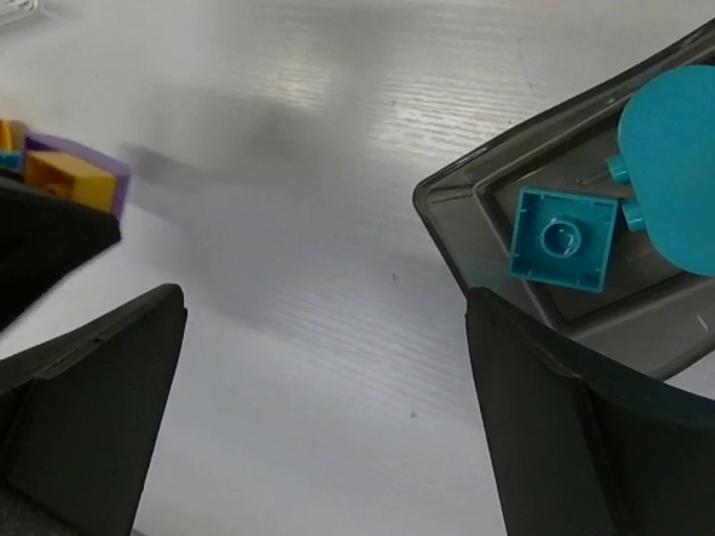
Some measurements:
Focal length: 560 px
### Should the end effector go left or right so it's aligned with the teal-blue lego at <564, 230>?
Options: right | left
right

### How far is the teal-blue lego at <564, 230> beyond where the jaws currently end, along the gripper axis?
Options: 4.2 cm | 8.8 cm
4.2 cm

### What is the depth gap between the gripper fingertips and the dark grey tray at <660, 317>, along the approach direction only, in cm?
2.4 cm

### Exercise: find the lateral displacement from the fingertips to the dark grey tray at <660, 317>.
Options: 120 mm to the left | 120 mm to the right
120 mm to the right

